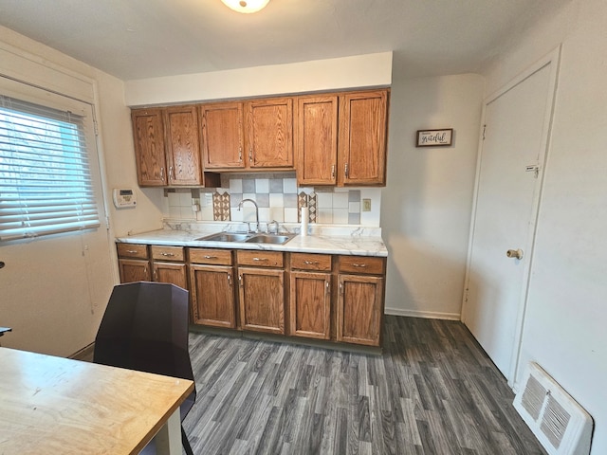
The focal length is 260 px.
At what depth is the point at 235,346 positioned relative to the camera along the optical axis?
87.3 inches

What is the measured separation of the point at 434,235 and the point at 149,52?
2.89 metres

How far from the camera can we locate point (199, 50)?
74.7 inches

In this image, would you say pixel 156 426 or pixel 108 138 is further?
pixel 108 138

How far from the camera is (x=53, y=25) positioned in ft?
5.23

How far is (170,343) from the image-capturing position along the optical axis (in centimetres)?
108

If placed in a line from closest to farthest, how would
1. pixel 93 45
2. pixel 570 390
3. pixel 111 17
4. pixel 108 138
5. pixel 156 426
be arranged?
1. pixel 156 426
2. pixel 570 390
3. pixel 111 17
4. pixel 93 45
5. pixel 108 138

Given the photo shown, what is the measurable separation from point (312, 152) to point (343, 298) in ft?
4.04

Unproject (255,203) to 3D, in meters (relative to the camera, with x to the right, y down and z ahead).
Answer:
(-0.49, -0.25, 2.63)

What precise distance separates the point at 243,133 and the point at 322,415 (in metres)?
2.20

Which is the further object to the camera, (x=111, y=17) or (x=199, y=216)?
(x=199, y=216)

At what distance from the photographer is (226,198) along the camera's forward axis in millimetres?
2734

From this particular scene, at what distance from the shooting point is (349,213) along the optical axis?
247cm

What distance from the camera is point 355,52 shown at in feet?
6.34

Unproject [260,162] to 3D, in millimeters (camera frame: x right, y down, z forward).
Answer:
(-384, -578, 2283)

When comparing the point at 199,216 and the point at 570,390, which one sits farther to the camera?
the point at 199,216

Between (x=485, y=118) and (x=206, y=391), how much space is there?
3055 mm

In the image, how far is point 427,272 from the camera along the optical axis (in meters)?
2.62

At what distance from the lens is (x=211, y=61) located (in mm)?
2061

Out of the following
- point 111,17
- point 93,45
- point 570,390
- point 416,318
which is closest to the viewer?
point 570,390

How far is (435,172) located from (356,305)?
150 centimetres

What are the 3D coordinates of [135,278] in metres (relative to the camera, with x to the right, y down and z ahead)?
(-1.58, 0.48, 2.42)

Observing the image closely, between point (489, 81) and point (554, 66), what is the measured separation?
85 cm
